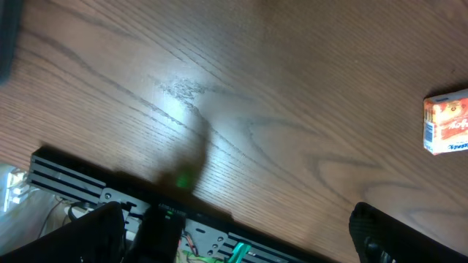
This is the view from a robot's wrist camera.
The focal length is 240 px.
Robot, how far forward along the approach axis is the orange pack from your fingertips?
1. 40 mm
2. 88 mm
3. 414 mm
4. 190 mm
4.
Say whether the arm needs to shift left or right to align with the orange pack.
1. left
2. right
2.
